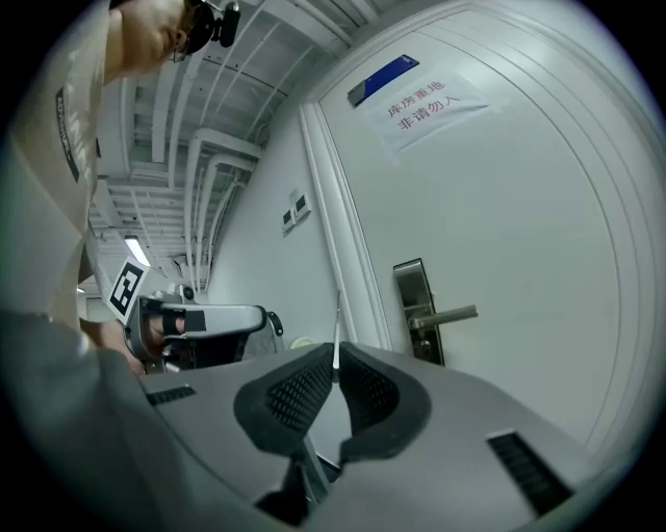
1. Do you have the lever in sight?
yep
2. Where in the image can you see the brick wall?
not in the image
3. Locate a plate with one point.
(414, 296)
